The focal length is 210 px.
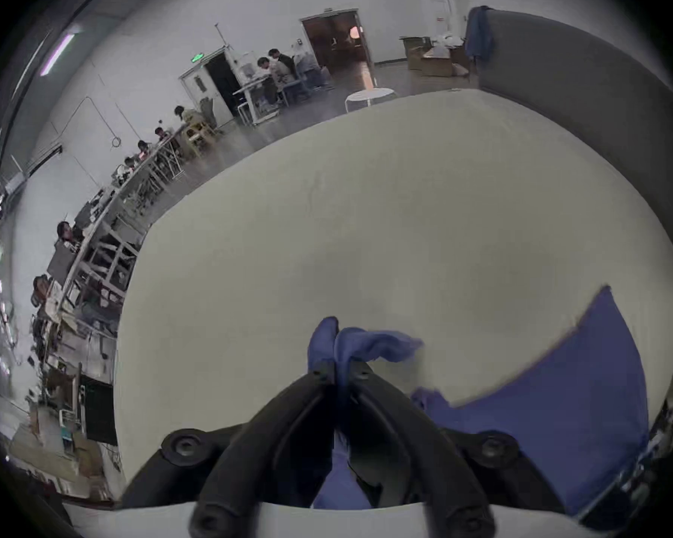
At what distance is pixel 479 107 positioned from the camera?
58.2 centimetres

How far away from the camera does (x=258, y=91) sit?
2935 millimetres

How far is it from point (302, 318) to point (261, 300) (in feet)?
0.31

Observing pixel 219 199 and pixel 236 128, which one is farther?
pixel 236 128

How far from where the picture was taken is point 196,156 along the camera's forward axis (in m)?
3.49

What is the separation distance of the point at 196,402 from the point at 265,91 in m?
4.78

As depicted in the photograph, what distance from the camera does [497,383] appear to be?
201 millimetres

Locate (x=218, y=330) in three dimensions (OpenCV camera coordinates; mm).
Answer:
(-235, 122, 374)

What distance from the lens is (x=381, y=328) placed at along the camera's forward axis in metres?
0.29

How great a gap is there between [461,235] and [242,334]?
429 mm

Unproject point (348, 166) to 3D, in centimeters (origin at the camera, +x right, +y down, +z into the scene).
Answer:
(3.2, -27.4, 53.0)

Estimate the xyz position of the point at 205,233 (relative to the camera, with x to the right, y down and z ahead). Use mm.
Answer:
(-408, -111, 582)

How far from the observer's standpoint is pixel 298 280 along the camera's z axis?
37.9cm

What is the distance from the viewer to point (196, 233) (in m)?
0.60

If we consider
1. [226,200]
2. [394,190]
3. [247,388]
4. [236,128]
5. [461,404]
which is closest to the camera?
[461,404]

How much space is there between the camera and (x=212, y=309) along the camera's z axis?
1.331 feet

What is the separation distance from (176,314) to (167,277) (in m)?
0.18

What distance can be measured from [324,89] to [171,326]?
5.06 m

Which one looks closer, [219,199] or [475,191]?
[475,191]

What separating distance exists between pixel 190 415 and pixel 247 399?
161 mm

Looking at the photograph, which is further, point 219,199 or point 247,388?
point 219,199

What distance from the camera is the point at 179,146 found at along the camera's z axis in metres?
3.34

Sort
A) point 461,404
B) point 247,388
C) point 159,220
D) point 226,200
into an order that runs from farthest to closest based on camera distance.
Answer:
point 159,220
point 226,200
point 247,388
point 461,404
